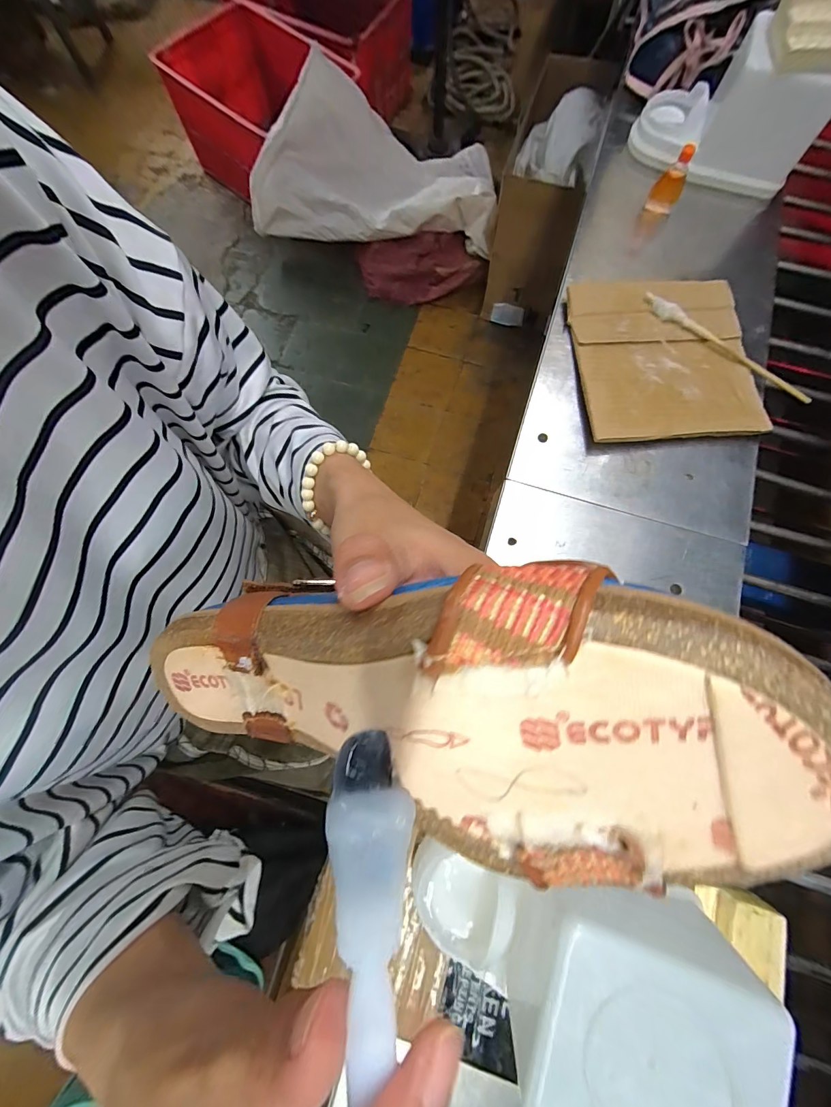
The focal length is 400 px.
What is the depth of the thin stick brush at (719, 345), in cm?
42.4
